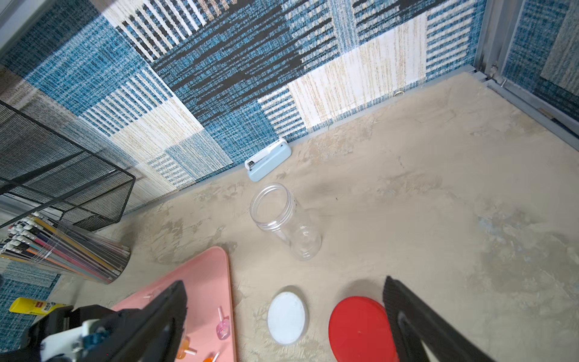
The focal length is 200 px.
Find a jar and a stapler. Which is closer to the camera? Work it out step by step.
Jar: at (276, 200), depth: about 24.5 cm
Stapler: at (266, 160), depth: about 43.7 cm
Compare the depths: 24.5 < 43.7
Closer to the camera: jar
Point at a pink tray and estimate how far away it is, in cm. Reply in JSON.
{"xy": [204, 274], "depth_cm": 36.6}
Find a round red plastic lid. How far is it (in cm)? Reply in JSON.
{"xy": [359, 329], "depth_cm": 20.8}
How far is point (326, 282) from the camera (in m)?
0.275
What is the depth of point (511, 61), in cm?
34.0
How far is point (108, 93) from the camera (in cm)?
40.4
